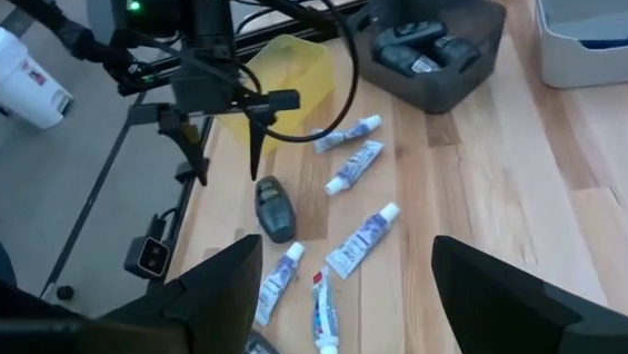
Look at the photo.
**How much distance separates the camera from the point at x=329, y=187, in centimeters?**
approximately 45.8cm

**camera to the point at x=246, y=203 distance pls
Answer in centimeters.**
approximately 52.1cm

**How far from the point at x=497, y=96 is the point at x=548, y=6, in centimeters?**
approximately 14.3cm

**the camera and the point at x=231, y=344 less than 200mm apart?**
yes

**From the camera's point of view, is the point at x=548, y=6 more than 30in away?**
no

